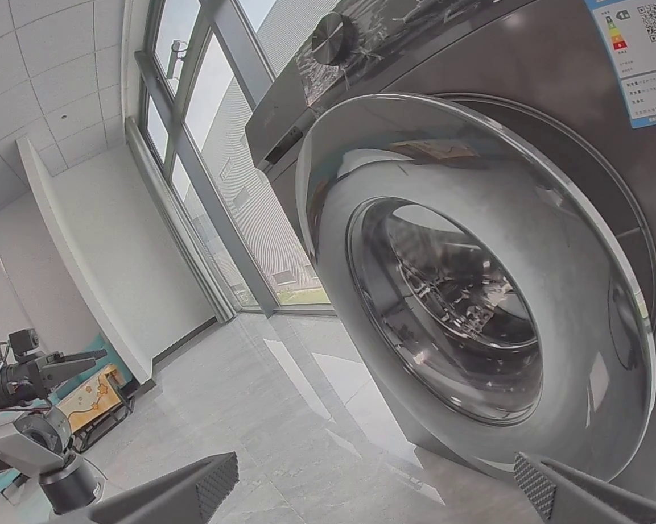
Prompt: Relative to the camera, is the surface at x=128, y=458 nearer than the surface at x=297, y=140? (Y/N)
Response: N

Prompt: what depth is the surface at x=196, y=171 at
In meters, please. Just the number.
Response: 2.57

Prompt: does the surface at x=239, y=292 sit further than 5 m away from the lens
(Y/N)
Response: N

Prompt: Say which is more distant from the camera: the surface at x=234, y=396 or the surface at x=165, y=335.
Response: surface at x=165, y=335

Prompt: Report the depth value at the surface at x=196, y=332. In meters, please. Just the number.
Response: 3.69

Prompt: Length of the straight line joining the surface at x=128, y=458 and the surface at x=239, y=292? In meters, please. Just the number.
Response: 2.22

